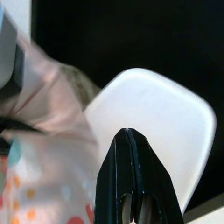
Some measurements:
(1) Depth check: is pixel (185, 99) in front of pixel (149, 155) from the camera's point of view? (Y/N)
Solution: N
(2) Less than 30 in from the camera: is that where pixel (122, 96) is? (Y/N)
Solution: Y
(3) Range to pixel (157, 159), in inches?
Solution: 3.3 in
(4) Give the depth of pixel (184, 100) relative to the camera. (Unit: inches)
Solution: 15.9 in
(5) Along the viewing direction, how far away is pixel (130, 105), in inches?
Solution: 17.2 in
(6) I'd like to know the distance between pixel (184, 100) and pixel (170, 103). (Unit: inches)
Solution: 1.1 in
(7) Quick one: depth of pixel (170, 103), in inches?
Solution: 16.3 in
